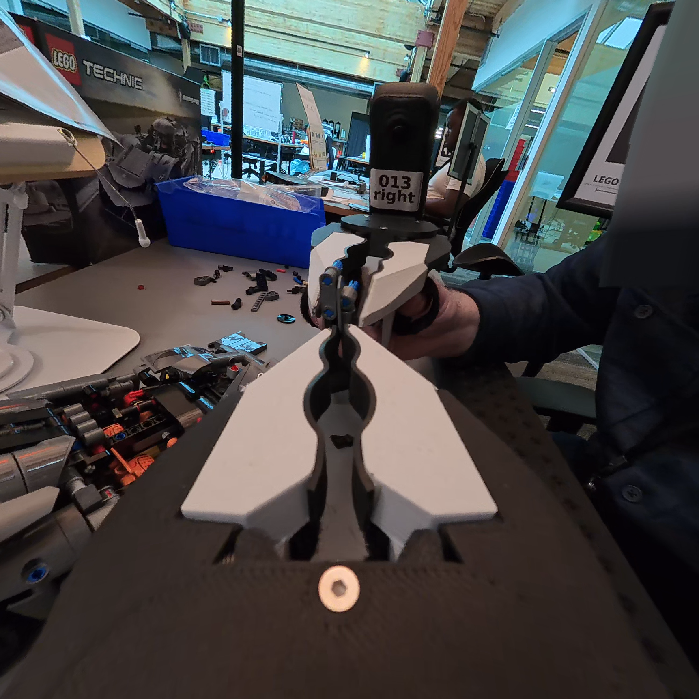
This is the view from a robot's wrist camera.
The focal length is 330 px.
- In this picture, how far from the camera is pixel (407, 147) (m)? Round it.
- The camera is 0.23 metres from pixel (407, 147).
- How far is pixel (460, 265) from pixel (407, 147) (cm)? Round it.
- Approximately 35 centimetres.
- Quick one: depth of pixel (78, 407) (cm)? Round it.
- 18 centimetres, roughly.
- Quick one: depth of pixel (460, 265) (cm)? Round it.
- Roughly 55 centimetres.
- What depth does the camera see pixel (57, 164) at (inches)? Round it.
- The camera is 10 inches from pixel (57, 164).
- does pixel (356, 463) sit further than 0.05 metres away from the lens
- yep
